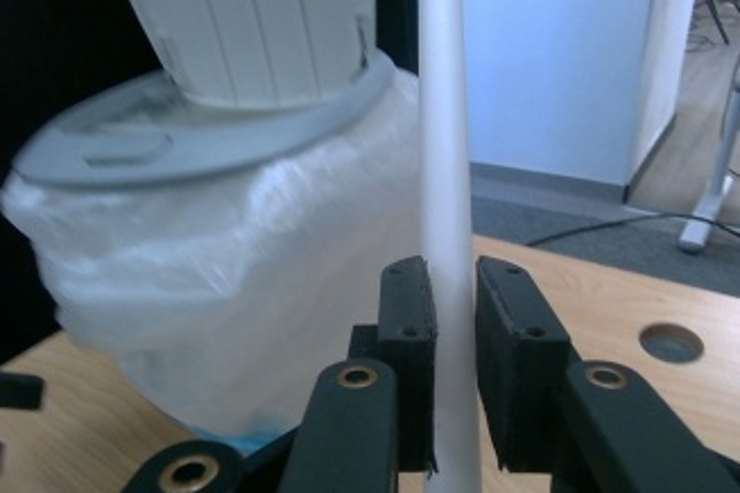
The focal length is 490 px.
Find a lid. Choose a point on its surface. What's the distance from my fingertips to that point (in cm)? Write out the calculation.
Where the fingertips would meet: pixel (447, 299), depth ~ 11.2 cm
Lid: pixel (139, 136), depth ~ 22.5 cm
Ahead = object depth - fingertip depth = 22.5 - 11.2 = 11.3 cm
Right of the fingertips ~ -13.3 cm
Down from the fingertips ~ -6.8 cm
Total distance = sqrt(ahead**2 + right**2 + down**2) = sqrt(11.3**2 + (-13.3)**2 + (-6.8)**2) = 18.7 cm
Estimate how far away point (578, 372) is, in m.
0.07
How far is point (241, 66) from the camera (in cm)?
33.7
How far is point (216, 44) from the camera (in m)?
0.33
